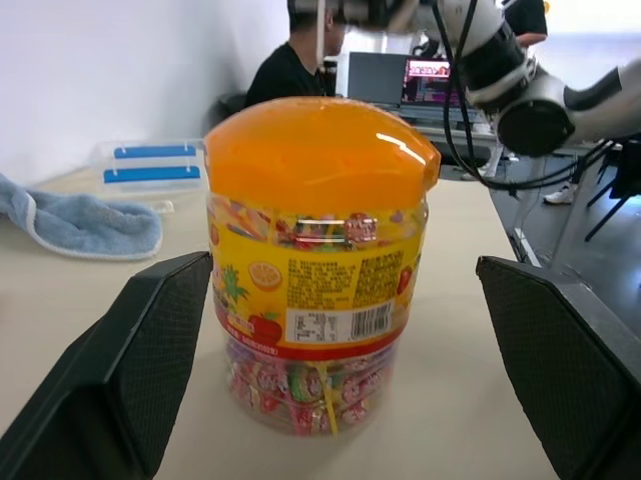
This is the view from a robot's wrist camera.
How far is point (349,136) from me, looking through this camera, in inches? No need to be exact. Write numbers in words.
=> seven inches
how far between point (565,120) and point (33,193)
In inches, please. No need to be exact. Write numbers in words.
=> twenty-three inches
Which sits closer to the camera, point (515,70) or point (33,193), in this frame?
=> point (515,70)
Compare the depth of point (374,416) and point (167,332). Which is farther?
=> point (374,416)
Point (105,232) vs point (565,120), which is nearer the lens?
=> point (565,120)
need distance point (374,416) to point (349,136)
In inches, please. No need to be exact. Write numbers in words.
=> seven inches
